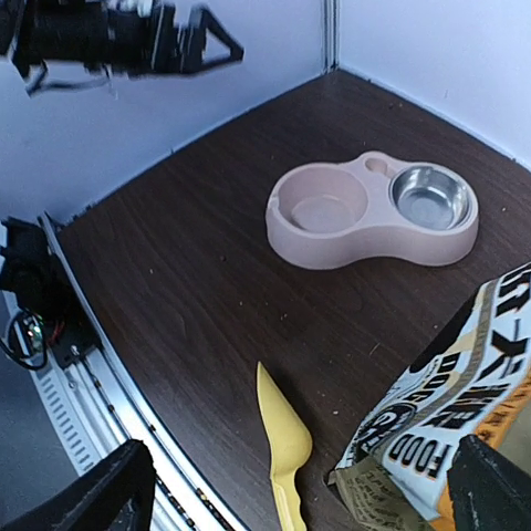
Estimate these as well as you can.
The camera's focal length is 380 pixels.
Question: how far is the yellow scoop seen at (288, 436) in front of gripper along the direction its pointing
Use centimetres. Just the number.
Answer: 17.7

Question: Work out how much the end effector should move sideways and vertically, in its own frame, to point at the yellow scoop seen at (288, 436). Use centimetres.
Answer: 0.9 left, 19.9 down

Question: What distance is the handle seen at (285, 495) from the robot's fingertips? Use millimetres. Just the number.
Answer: 274

